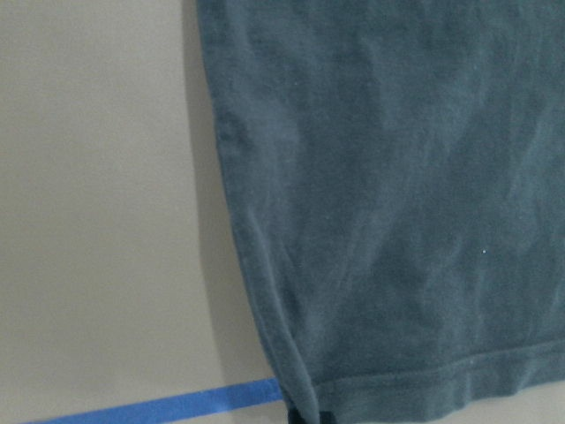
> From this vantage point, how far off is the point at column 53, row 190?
It's 13.8 cm away.
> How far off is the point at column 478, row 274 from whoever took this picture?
It's 18.7 cm away.
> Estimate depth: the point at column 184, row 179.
Roughly 14.9 cm.
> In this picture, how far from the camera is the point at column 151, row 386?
Roughly 15.3 cm from the viewpoint.
